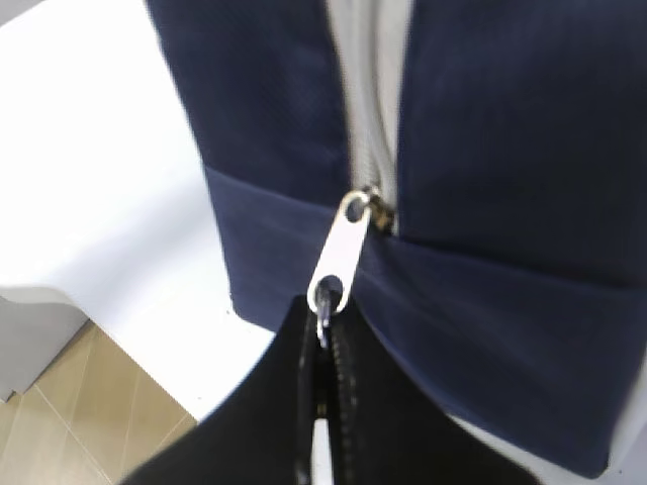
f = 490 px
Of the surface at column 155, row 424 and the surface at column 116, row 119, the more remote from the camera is the surface at column 155, row 424.
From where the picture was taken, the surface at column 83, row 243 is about 30.8 cm away.
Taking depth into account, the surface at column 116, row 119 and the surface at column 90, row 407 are 94.0 cm apart.
